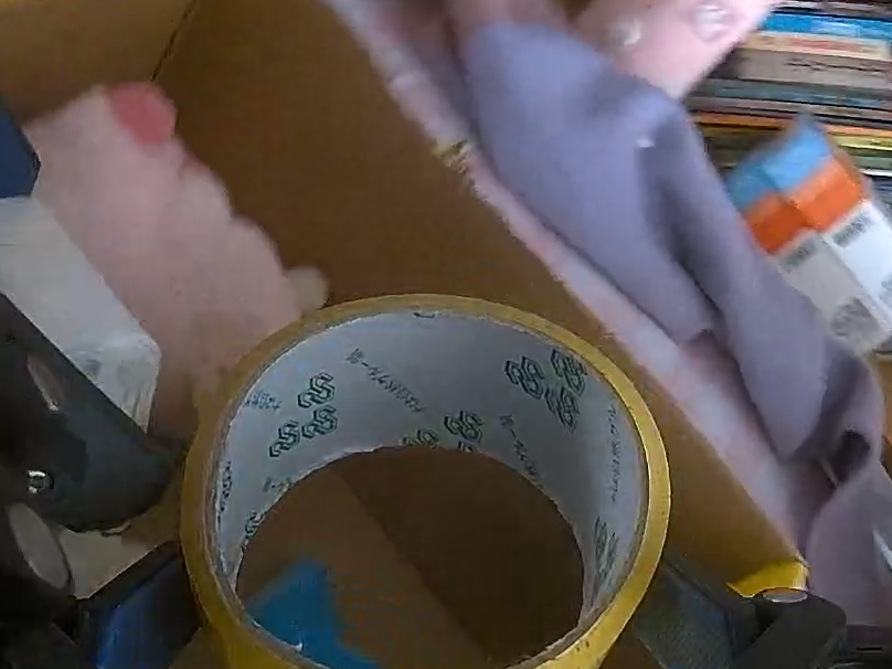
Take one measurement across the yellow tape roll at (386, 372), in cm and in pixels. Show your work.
Real span ≈ 6.7 cm
Opposite edges: (183, 537), (664, 537)
Span in pixels = 664 - 183 = 481 px
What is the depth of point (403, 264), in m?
0.210
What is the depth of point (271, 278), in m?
0.214
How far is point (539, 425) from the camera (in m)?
0.153
